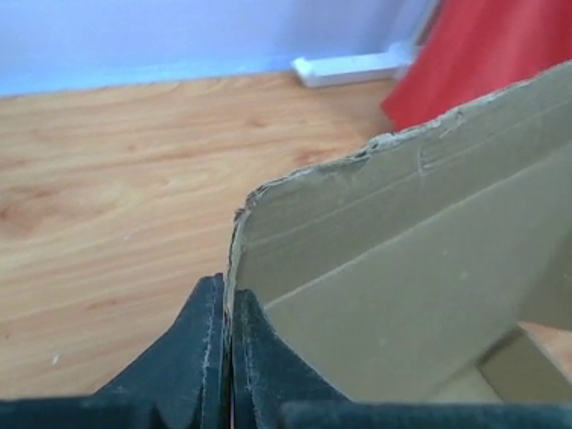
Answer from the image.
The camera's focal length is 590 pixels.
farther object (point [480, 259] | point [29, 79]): point [29, 79]
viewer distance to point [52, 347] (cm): 40
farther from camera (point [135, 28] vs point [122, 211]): point [135, 28]
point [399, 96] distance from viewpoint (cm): 65
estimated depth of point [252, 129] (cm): 64
